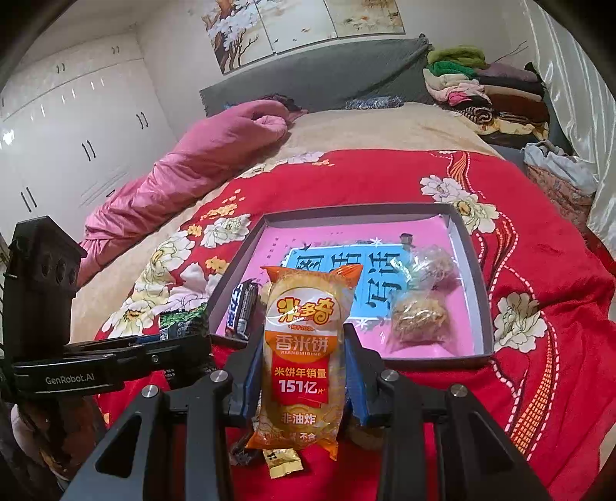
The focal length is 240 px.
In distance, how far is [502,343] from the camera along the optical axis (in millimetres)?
170

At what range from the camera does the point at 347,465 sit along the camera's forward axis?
5.43 inches

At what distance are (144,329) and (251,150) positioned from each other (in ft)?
2.419

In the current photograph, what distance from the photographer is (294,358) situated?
97 millimetres

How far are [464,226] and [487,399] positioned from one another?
201 mm

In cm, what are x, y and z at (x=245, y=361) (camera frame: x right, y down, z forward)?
(-2.4, 3.6, 8.7)

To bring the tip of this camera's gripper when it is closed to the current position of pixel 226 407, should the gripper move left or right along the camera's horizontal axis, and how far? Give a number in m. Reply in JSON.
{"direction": "left", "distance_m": 0.027}

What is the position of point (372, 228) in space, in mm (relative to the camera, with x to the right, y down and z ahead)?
(97, -59, 327)

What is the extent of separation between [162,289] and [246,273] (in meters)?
0.181

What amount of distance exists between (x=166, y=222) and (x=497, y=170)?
92.8 cm

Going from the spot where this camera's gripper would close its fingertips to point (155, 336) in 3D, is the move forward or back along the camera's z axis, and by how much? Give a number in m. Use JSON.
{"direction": "forward", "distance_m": 0.025}

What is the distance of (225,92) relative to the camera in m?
1.700

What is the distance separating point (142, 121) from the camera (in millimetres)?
1765

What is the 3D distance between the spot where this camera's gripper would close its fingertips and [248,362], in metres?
0.049

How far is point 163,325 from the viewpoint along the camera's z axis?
152mm

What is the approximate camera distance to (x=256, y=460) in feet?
0.505

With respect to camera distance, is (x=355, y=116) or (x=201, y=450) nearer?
(x=201, y=450)

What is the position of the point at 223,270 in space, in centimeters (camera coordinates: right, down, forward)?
(-11.9, 0.1, 32.9)

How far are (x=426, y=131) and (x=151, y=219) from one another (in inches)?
39.59

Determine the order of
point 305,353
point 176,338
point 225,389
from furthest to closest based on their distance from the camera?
point 176,338
point 305,353
point 225,389

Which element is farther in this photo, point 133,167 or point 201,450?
point 133,167

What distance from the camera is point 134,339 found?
0.155 metres

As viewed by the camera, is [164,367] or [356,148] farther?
[356,148]

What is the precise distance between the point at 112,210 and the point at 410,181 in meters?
0.859

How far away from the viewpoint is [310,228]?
14.41 inches

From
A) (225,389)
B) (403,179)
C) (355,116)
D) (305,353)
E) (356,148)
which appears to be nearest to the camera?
(225,389)

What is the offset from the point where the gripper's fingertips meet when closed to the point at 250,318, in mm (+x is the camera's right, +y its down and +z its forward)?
(-60, 17, 120)
